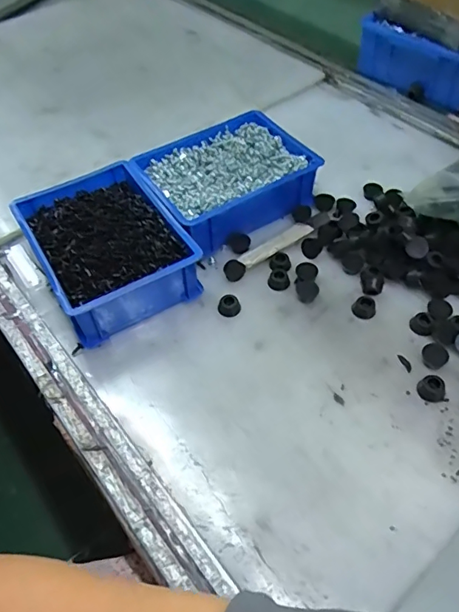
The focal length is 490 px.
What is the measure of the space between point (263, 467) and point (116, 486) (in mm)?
127

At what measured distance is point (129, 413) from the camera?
460 mm

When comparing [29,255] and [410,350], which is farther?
[29,255]

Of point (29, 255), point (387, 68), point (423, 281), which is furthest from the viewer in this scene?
point (387, 68)

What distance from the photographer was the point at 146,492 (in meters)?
0.411

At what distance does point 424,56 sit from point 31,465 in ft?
4.268

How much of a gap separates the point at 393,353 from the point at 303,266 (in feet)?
0.454

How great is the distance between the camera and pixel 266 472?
0.421 m

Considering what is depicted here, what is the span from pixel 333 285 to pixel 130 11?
0.720 metres

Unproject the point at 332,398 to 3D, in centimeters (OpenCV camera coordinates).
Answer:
(9.8, 8.8, 46.3)

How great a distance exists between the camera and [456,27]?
664mm

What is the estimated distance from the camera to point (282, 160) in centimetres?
61.6

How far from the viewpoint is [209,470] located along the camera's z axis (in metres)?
0.423

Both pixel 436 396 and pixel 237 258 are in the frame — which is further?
pixel 237 258

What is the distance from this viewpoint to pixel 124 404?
0.468 metres

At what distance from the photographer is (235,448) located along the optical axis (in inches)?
17.07

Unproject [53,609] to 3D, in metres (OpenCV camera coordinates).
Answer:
(-0.100, 0.173, 0.277)

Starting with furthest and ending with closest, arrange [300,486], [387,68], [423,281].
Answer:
[387,68], [423,281], [300,486]

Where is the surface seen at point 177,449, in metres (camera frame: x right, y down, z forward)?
(-0.046, 0.128, 0.435)

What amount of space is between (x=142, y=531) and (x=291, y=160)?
0.450 meters

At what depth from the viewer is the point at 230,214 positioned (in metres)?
0.548

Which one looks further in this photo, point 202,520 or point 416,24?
point 416,24

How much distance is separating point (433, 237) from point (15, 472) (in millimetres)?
1245
